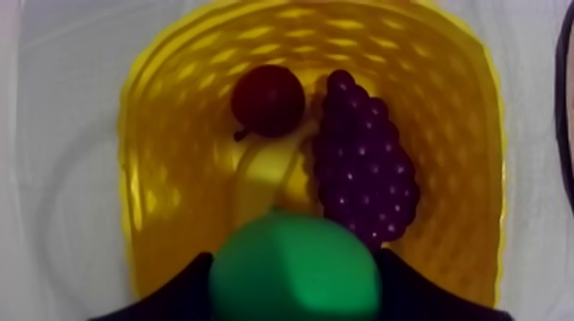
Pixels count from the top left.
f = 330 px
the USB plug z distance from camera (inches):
Can't see any USB plug
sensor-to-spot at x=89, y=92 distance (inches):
11.3
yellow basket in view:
Yes
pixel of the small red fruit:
x=267, y=100
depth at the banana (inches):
9.4
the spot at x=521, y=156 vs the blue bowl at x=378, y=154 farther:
Not visible
